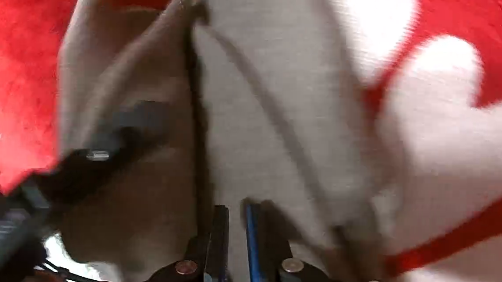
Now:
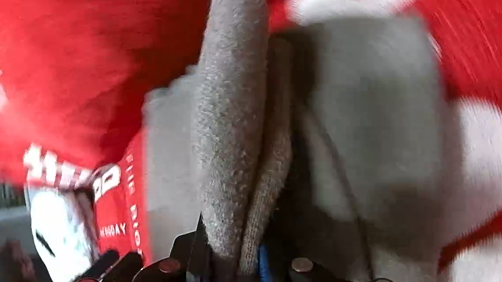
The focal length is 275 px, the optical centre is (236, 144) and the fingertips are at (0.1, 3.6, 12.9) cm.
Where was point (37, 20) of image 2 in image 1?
[10, 30]
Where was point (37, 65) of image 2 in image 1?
[16, 76]
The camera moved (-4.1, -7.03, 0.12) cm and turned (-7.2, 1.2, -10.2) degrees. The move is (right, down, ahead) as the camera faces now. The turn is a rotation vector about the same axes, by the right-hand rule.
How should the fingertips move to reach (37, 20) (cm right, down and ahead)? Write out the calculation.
Match in image 1: (10, 30)
Lens distortion: too large to triangulate
Depth by eye ≈ 15.3 cm
Right of the camera ≈ -15.2 cm
Down from the camera ≈ -9.5 cm
Offset = (right, down, depth) − fingertips = (-15.2, -9.5, 15.3) − (0.1, 3.6, 12.9) = (-15.3, -13.1, 2.4) cm
If I closed now, would that point be between the fingertips? no
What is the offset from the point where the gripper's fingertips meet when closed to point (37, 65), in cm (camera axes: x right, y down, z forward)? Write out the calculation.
Match in image 1: (16, 76)
Lens distortion: too large to triangulate
Depth by eye ≈ 21.0 cm
Right of the camera ≈ -19.6 cm
Down from the camera ≈ -7.8 cm
Offset = (right, down, depth) − fingertips = (-19.6, -7.8, 21.0) − (0.1, 3.6, 12.9) = (-19.7, -11.4, 8.1) cm
If I closed now, would that point be between the fingertips? no
